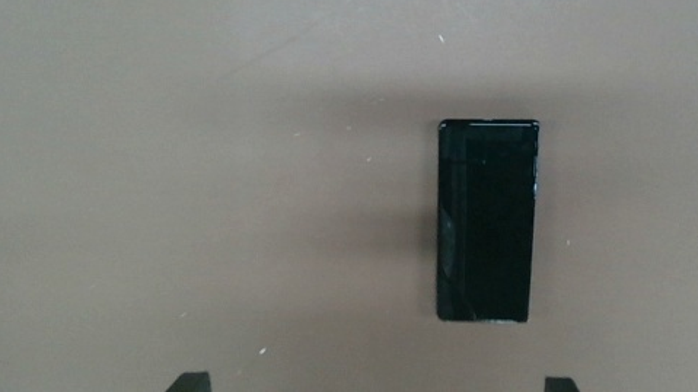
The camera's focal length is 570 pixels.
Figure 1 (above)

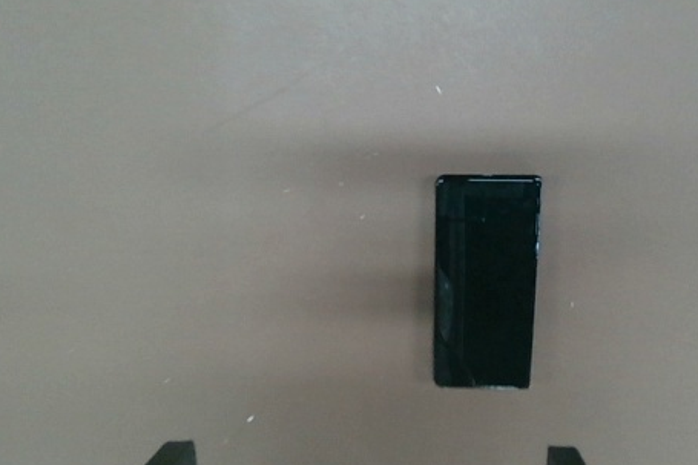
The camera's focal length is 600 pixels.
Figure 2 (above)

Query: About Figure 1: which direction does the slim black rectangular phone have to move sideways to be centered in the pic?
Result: left
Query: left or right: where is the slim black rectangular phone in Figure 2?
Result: right
